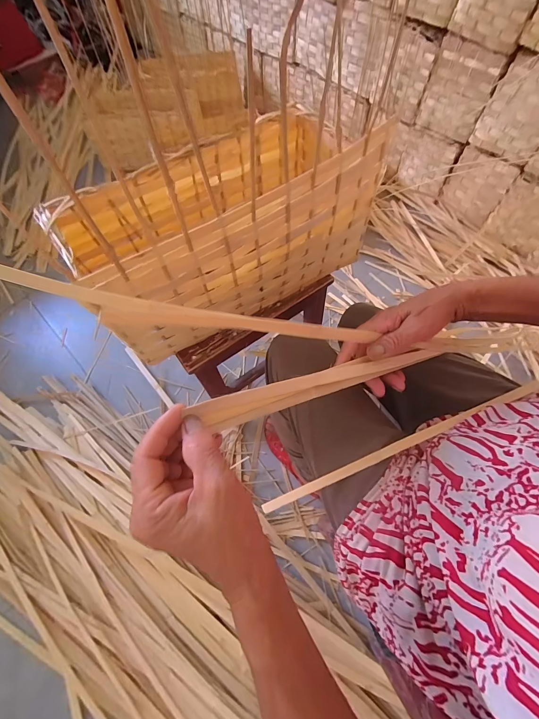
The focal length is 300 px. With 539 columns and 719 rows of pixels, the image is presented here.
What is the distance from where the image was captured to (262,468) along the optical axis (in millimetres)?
798

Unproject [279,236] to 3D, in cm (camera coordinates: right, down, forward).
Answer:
(1.3, -15.3, 38.0)

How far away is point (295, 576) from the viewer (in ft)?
2.26

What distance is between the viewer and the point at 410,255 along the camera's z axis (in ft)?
3.38

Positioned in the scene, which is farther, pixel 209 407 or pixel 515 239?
pixel 515 239

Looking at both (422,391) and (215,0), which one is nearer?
(422,391)

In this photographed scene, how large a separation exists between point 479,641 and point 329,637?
21.02 inches

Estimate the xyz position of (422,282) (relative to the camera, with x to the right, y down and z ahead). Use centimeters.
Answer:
(49.5, -25.0, 98.3)

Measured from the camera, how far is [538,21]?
68.1 cm

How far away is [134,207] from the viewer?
456mm

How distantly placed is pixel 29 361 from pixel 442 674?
3.835 ft

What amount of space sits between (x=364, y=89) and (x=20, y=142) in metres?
1.56

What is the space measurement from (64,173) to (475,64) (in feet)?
5.76

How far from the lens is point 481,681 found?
0.647 ft

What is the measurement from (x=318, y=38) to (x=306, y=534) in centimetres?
165.0

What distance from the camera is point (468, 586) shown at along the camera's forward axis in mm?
248

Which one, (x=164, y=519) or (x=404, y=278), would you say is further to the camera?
(x=404, y=278)

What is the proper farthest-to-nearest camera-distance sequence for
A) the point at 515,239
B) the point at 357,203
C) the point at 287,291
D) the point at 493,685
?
the point at 515,239 → the point at 287,291 → the point at 357,203 → the point at 493,685

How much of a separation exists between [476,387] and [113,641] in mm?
851

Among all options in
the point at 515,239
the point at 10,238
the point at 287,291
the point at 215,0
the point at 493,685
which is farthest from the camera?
the point at 215,0

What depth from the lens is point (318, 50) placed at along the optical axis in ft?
3.74

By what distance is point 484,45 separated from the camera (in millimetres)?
767

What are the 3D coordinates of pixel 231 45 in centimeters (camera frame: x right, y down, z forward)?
(-17.5, -146.0, 141.1)
